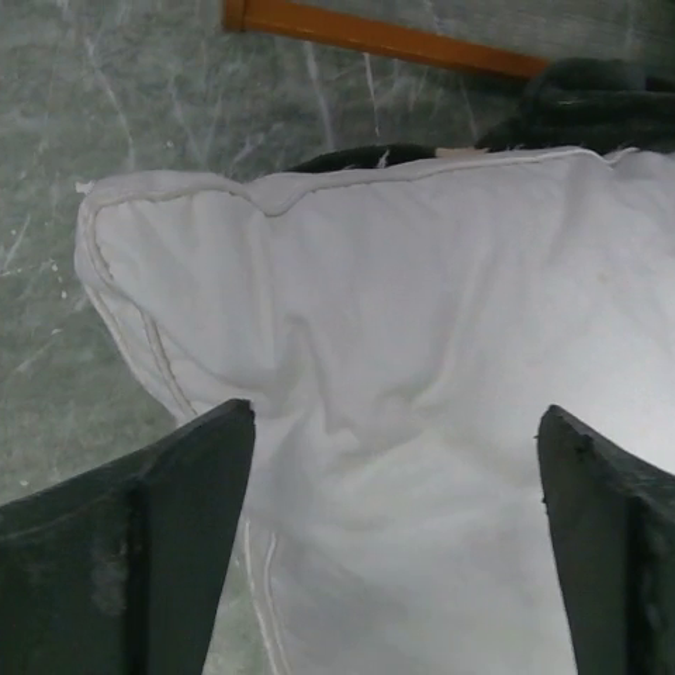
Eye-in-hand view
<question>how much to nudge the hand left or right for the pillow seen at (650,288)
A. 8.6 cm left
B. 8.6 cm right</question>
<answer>B</answer>
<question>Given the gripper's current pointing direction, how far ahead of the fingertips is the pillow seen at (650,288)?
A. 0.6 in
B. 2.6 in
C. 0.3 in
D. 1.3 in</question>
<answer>B</answer>
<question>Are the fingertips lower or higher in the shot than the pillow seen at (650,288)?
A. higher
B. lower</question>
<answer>B</answer>
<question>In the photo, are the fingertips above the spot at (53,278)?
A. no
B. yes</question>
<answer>A</answer>
